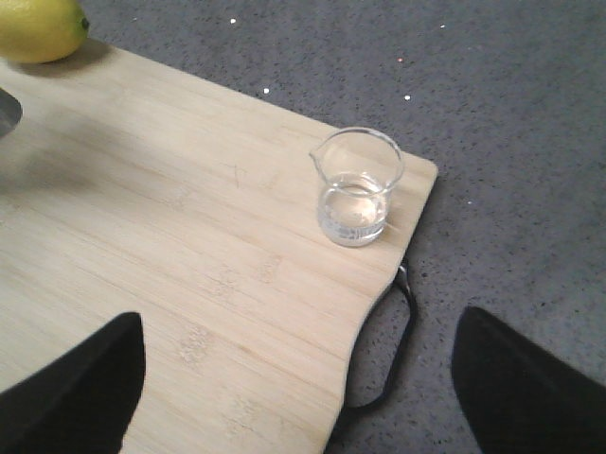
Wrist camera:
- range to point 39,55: 13.9 inches
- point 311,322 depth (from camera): 10.4 inches
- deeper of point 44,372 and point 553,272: point 553,272
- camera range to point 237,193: 12.3 inches
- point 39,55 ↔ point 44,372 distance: 13.5 inches
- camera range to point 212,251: 11.3 inches
